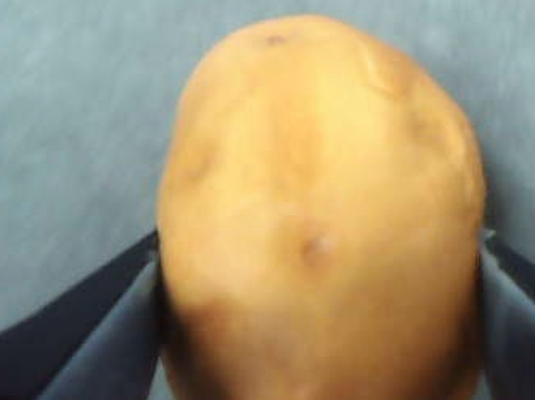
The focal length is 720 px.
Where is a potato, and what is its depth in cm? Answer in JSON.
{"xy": [322, 201], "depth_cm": 10.2}
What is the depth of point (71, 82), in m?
0.177
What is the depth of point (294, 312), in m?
0.096
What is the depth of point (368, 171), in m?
0.106
